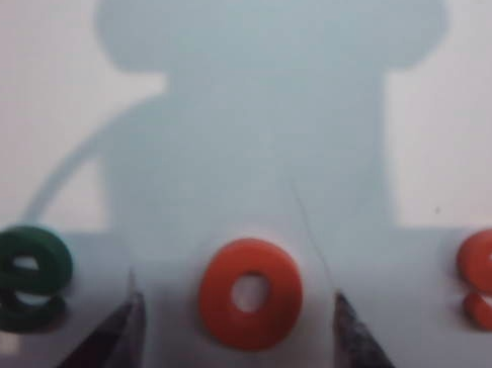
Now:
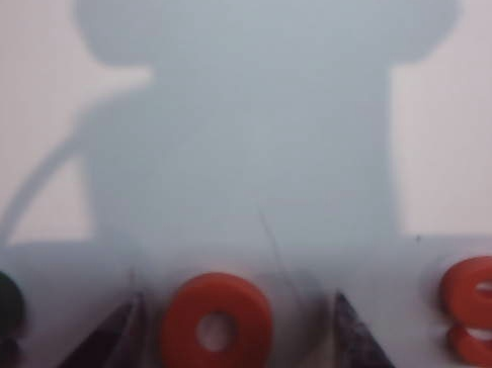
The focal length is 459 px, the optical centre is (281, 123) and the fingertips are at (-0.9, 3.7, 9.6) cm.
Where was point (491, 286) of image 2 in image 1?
out of view
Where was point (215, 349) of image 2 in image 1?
[249, 309]
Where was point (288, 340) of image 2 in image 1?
[316, 300]
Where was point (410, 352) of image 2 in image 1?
[428, 320]
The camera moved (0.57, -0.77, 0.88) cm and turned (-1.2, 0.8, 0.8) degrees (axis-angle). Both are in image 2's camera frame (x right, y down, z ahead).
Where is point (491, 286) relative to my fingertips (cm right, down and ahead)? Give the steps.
Same point in image 1: out of view, so can't triangulate
Depth by eye ≈ 10.4 cm
Right of the camera = (x - centre x) · depth / focal length = (491 - 281) · 10.4 / 459 = 4.8 cm
Down from the camera = (y - centre y) · depth / focal length = (286 - 123) · 10.4 / 459 = 3.7 cm
Offset = (right, down, depth) - fingertips = (4.8, 3.7, 10.4) - (-0.9, 3.7, 9.6) = (5.7, 0.0, 0.8) cm
Between the fingers? no
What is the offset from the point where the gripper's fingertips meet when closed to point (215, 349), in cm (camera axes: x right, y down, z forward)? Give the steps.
Same point in image 1: (249, 309)
Lens distortion: small
Without the rotation = (249, 309) rotated by (1.2, -0.8, -0.8) degrees = (245, 299)
Parallax in y = 299 - 349 = -50 px
Pixels from centre = 299 - 123 = 176 px
Depth = (focal length · move down - pixels from centre · move ahead) / parallax = (459 · (-0.77) - 176 · 0.88) / (-50) = (-353.43 - 154.88) / (-50) = -508.31 / (-50) = 10.2 cm
Right of the camera = (x - centre x) · depth / focal length = (215 - 281) · 10.2 / 459 = -1.5 cm
Down from the camera = (y - centre y) · depth / focal length = (349 - 123) · 10.2 / 459 = 5.0 cm
Offset = (right, down, depth) - fingertips = (-1.5, 5.0, 10.2) - (-0.9, 3.7, 9.6) = (-0.6, 1.3, 0.6) cm
Between the fingers? maybe
